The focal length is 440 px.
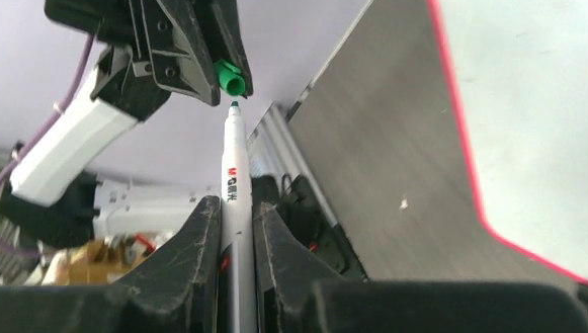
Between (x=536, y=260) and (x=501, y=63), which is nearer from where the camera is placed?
(x=501, y=63)

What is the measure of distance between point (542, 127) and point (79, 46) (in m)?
0.67

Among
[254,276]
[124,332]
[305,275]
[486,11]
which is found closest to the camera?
[124,332]

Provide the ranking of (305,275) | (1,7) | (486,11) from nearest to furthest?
(305,275), (486,11), (1,7)

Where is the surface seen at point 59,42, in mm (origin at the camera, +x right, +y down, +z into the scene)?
(-388, -206, 678)

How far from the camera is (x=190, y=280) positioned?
0.08 m

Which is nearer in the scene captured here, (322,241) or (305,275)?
(305,275)

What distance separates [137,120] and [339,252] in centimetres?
35.3

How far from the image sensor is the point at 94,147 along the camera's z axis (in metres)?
0.44

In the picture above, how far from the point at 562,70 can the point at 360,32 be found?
0.49 m

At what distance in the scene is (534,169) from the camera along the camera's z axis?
13.91 inches

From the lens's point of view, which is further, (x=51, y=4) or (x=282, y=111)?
(x=282, y=111)

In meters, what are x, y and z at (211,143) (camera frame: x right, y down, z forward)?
(-0.177, -0.049, 0.914)

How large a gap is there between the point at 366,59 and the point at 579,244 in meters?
0.43

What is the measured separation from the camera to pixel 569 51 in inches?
10.80

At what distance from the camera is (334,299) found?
3.7cm

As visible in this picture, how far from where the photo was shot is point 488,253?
0.48 m

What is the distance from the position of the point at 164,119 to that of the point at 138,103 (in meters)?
0.46

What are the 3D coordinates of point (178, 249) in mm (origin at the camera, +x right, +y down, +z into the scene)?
(-25, 18, 94)

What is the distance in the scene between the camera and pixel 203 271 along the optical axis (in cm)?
8.4

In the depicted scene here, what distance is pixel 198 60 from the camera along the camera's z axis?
0.787 feet

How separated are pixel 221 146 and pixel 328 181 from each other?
308mm

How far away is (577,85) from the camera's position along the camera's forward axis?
28.3 cm
